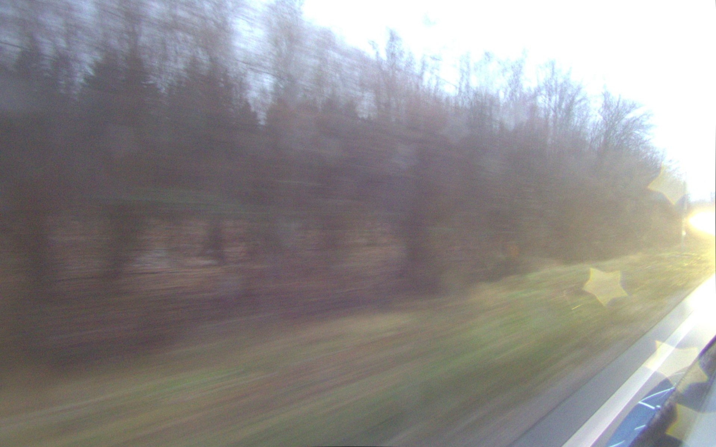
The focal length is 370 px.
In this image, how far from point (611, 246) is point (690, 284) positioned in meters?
10.4

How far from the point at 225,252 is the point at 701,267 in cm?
1499

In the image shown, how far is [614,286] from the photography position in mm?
8641

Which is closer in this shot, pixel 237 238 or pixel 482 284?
pixel 237 238

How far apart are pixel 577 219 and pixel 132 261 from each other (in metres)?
15.9

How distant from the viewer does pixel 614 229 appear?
19606 mm

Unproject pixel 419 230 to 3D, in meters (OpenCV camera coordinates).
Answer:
(1.88, 0.32, 10.42)

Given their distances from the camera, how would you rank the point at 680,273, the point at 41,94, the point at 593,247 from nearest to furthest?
the point at 41,94 → the point at 680,273 → the point at 593,247

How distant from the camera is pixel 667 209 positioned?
107ft

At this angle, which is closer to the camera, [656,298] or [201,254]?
[201,254]

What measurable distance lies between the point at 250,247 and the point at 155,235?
1.55 m

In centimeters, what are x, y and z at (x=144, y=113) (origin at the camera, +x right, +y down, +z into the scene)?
(-325, -158, 576)

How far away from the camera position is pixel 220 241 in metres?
6.24

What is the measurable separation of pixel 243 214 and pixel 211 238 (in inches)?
39.4

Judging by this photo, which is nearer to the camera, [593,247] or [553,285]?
[553,285]

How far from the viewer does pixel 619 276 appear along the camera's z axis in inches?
397

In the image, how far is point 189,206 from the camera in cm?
524

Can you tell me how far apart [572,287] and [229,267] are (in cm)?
832

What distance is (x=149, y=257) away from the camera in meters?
6.33

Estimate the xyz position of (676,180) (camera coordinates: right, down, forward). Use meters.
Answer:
(33.02, -3.82, 37.77)

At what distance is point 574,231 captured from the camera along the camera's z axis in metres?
15.7

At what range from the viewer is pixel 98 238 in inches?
334

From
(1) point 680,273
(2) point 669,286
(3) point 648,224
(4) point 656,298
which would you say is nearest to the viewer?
(4) point 656,298
